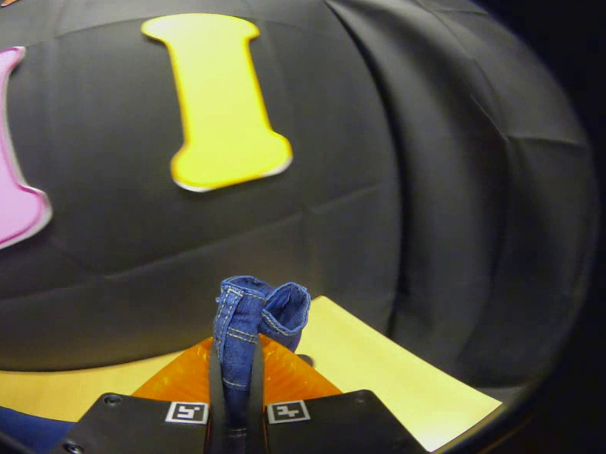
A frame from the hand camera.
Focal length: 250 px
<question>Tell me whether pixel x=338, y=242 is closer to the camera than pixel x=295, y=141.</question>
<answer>nope</answer>
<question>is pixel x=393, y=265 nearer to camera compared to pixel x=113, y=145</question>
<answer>nope</answer>
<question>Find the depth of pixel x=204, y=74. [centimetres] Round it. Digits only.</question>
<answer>24</answer>
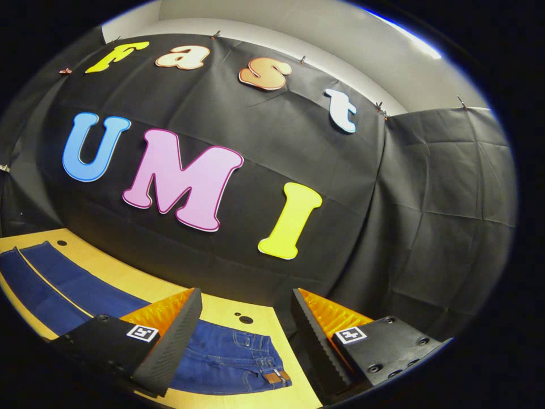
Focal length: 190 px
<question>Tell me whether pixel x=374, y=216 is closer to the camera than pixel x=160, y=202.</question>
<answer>nope</answer>
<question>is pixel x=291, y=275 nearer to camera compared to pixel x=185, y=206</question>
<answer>nope</answer>
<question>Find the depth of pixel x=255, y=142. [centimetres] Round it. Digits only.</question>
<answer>56</answer>
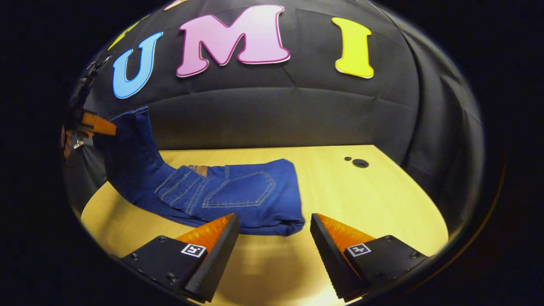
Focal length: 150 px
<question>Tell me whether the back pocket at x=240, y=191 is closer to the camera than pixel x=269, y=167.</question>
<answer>yep</answer>
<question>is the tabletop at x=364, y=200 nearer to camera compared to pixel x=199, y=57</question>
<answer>yep</answer>
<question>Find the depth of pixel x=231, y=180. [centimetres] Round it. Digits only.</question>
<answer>33</answer>
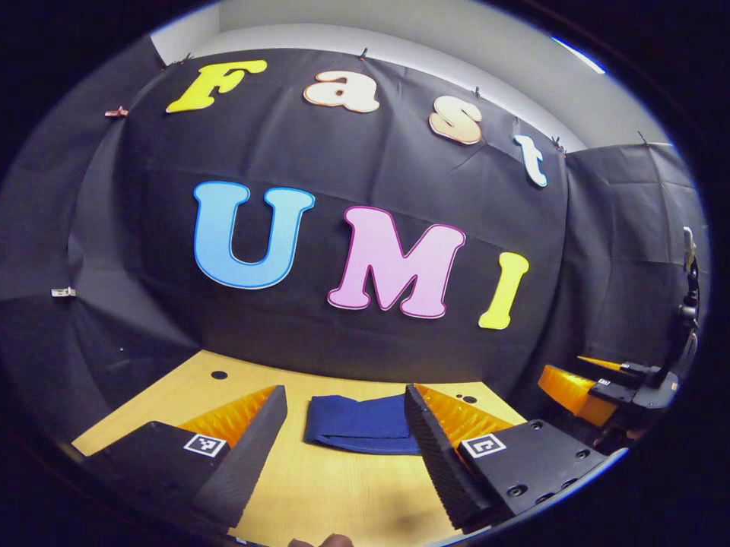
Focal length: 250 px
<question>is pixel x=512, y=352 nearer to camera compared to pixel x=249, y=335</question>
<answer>nope</answer>
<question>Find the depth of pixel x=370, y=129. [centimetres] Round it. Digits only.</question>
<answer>59</answer>
